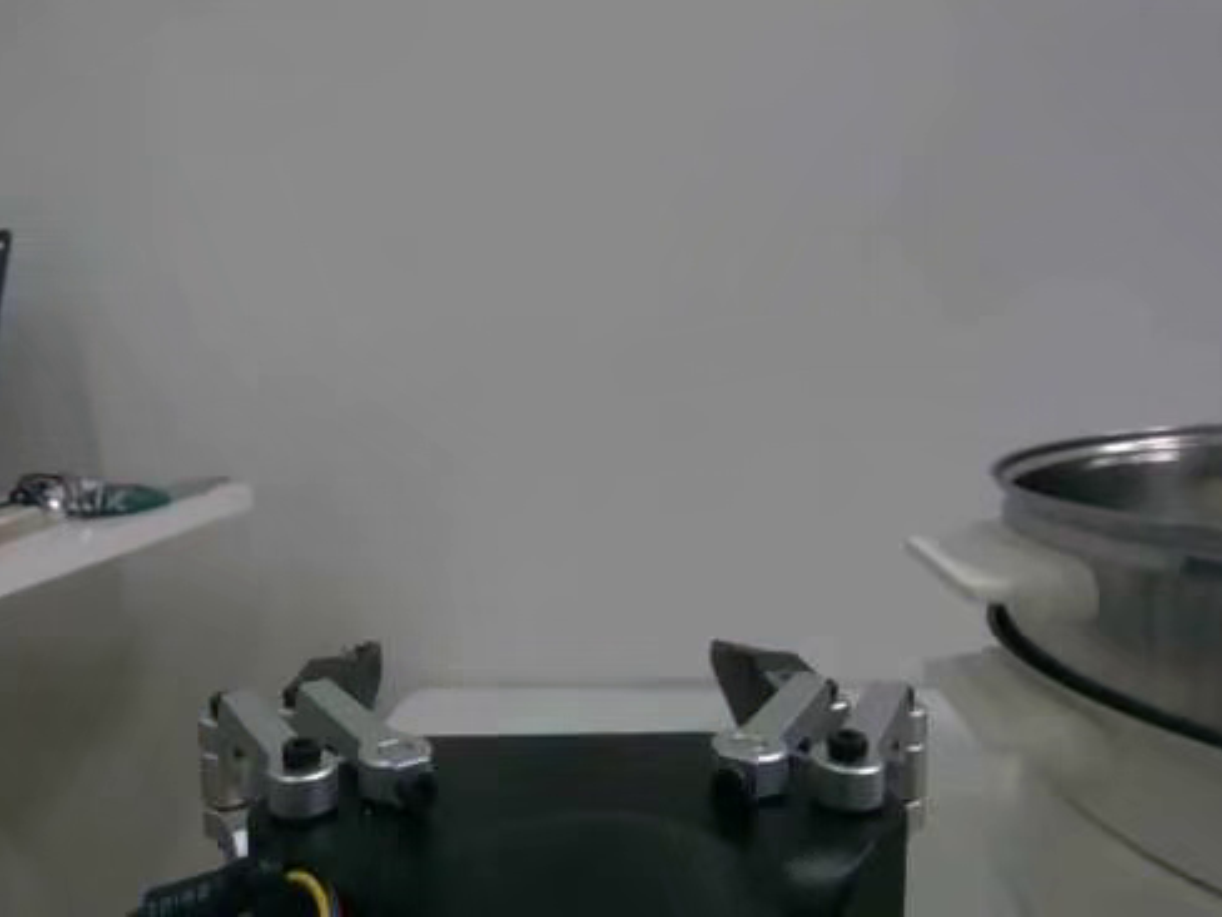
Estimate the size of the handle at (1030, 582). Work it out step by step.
Actual size ≈ 7.0 cm
Endpoints: (935, 536), (1093, 612)
Size in the image = √((1093 - 935)² + (612 - 536)²) = 175 px
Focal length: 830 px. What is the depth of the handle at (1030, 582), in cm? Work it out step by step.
Distance from the camera = focal length · actual size / size in the image = 830 · 7.0 / 175 = 33.2 cm
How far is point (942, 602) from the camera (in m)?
0.657
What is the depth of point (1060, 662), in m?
0.323
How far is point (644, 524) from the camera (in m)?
0.710
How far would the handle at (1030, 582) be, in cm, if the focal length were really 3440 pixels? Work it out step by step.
Distance from the camera = focal length · actual size / size in the image = 3440 · 7.0 / 175 = 137.6 cm
